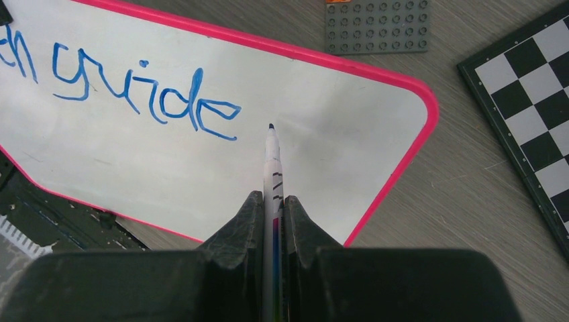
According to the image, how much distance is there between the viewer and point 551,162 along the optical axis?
344 mm

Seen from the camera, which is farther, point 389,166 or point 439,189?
point 439,189

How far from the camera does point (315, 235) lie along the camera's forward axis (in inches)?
3.51

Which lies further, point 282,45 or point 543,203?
point 543,203

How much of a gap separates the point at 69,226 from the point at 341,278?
0.524 m

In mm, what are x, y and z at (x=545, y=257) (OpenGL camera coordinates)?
(346, -122, -375)

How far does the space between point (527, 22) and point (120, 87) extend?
0.460 meters

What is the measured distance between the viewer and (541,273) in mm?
378

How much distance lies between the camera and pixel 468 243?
1.251 feet

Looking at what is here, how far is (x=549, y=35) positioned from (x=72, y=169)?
1.868 feet

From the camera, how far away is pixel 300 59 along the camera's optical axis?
0.156m

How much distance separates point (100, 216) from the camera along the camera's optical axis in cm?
43.0

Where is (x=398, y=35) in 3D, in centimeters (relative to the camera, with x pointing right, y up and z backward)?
(14.9, 16.3, -36.4)

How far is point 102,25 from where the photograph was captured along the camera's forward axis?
0.176 metres

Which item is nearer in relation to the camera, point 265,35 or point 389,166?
point 389,166

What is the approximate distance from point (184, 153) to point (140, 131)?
0.132 ft

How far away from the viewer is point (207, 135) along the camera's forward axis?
8.98 inches

